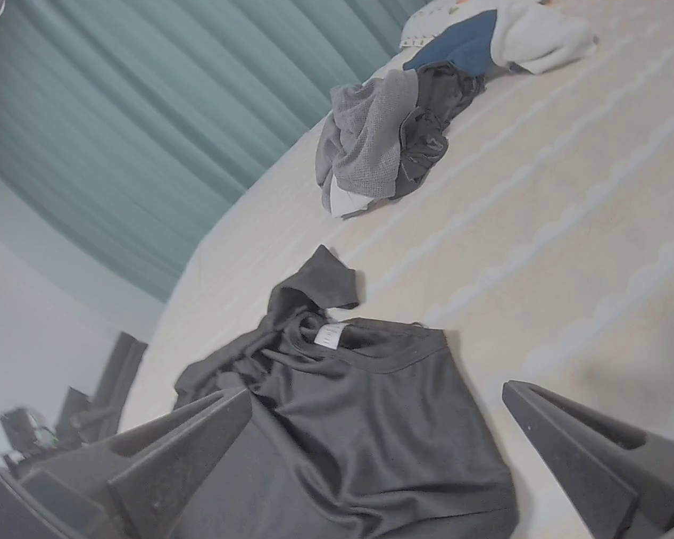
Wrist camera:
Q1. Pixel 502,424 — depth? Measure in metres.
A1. 0.137 metres.

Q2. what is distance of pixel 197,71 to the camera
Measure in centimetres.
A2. 123.0 centimetres.

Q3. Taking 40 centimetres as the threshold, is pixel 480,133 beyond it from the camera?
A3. No.

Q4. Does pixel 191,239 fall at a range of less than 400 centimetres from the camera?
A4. Yes.

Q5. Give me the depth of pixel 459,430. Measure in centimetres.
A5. 15.2 centimetres.

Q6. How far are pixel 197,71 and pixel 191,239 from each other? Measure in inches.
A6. 48.1 inches.

